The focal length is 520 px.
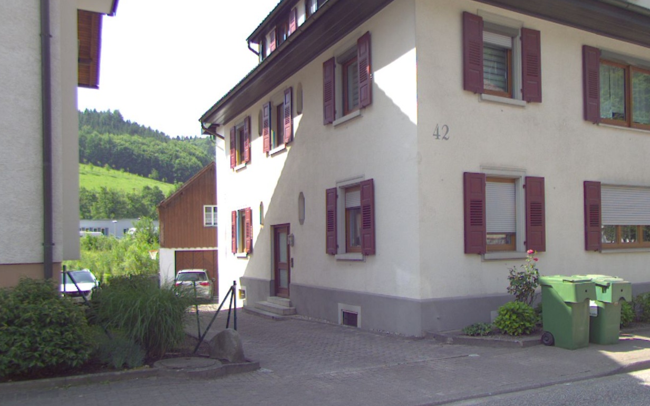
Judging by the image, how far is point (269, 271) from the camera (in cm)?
1580

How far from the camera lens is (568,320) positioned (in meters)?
7.81

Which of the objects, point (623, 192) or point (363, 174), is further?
point (623, 192)

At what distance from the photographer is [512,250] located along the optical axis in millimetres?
10354

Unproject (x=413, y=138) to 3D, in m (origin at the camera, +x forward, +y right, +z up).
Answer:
(9.45, 1.61, 1.12)

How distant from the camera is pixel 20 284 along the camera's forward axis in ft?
19.0

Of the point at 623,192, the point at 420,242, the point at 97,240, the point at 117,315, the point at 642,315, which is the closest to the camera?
the point at 117,315

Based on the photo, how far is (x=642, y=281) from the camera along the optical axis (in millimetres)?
12350

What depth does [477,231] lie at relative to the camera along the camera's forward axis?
394 inches

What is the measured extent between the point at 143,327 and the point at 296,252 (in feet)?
24.9

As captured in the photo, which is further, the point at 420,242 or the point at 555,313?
the point at 420,242

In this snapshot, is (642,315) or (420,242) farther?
(642,315)

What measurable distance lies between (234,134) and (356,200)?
29.3 feet

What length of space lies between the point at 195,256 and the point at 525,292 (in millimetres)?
22249

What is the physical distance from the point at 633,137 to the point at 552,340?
23.3 ft

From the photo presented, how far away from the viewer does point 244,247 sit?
17422 mm

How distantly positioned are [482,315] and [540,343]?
188 cm

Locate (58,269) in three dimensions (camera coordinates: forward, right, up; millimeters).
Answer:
(6723, -3438, -827)

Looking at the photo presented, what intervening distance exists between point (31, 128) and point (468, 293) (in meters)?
7.58

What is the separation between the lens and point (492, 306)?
394 inches

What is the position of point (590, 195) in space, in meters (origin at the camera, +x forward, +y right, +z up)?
(11.60, 5.97, 0.15)

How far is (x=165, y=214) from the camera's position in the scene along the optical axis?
2875 cm

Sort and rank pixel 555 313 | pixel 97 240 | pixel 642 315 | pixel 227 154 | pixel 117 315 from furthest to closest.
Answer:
pixel 97 240, pixel 227 154, pixel 642 315, pixel 555 313, pixel 117 315
